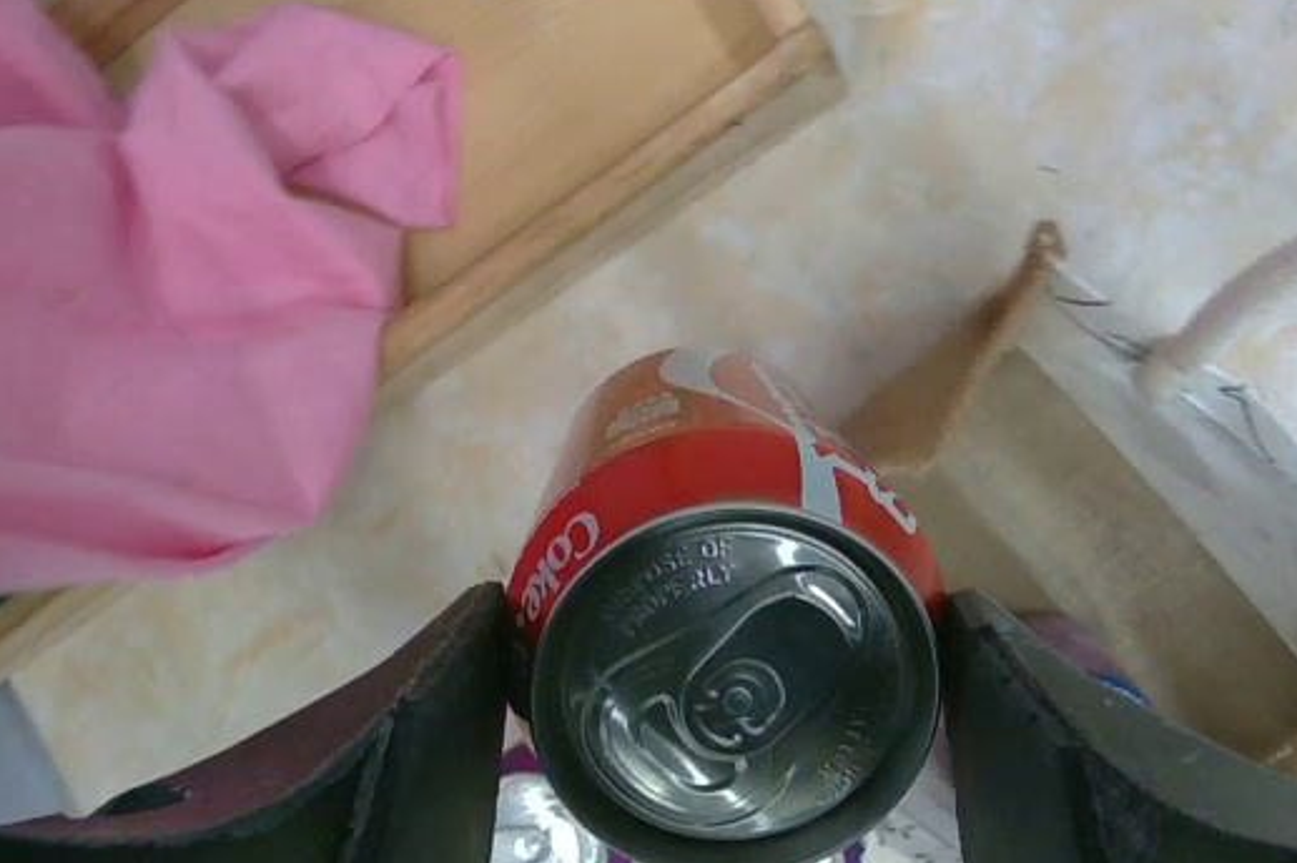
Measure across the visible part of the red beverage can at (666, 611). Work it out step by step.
True size ≈ 5.6 cm
Endpoints: (512, 605), (930, 623)
Size in pixels = √((930 - 512)² + (623 - 605)²) = 418 px
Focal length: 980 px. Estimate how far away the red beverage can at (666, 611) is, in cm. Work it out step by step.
Depth = focal length × true size / size in pixels = 980 × 5.6 / 418 = 13.1 cm
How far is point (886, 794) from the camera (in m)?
0.132
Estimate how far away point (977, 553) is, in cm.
41.2
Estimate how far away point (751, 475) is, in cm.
12.5
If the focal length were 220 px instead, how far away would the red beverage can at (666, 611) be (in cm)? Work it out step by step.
Depth = focal length × true size / size in pixels = 220 × 5.6 / 418 = 2.9 cm
